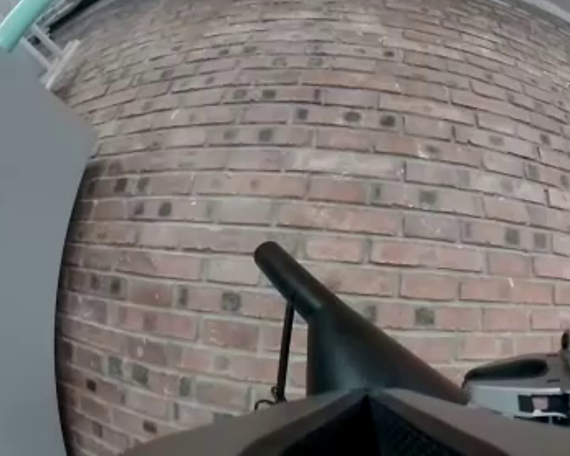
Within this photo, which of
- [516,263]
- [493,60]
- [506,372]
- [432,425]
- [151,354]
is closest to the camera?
[432,425]

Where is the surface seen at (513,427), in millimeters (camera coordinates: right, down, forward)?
(65, 59, 38)

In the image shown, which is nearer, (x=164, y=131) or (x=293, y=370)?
(x=293, y=370)

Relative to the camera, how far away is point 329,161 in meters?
0.502

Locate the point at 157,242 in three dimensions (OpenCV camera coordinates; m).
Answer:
(-0.267, 0.023, 0.529)

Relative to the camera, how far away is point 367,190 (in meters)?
0.467

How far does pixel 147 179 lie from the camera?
1.919 ft

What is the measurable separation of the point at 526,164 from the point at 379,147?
368mm

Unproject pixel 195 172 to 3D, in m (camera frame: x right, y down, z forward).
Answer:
(-0.194, -0.120, 0.558)

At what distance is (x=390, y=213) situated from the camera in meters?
0.444

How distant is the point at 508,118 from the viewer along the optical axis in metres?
0.454

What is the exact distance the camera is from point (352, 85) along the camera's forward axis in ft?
1.811

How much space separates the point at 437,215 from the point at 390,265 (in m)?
0.141

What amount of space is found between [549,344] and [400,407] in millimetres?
561

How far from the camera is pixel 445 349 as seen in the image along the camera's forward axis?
34.6 centimetres

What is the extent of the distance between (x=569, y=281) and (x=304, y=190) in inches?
24.67

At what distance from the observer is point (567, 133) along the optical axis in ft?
1.337

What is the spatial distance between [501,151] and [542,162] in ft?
0.426

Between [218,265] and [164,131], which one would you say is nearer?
[218,265]

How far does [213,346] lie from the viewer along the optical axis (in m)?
0.442

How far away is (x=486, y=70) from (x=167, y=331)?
3.335 feet

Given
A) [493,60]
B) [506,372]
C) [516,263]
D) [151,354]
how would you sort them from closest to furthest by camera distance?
[506,372], [516,263], [151,354], [493,60]

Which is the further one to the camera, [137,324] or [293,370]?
[137,324]
